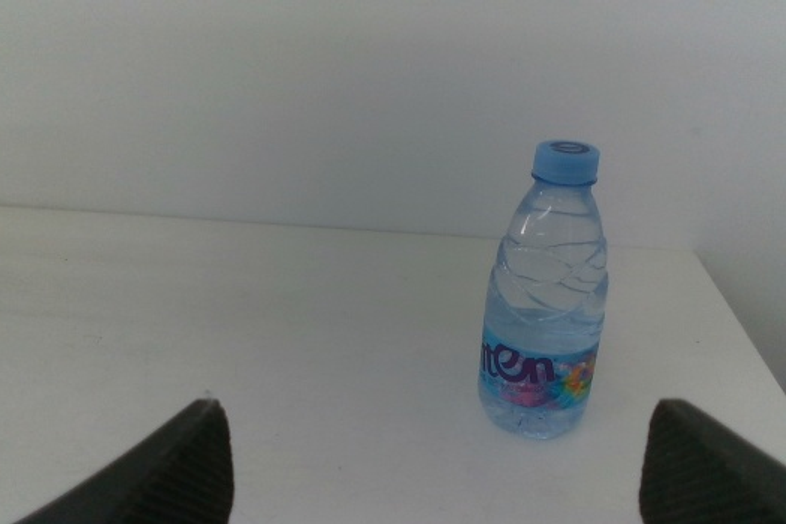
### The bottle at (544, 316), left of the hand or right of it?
right

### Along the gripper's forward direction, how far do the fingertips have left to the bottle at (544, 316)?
0.222 metres

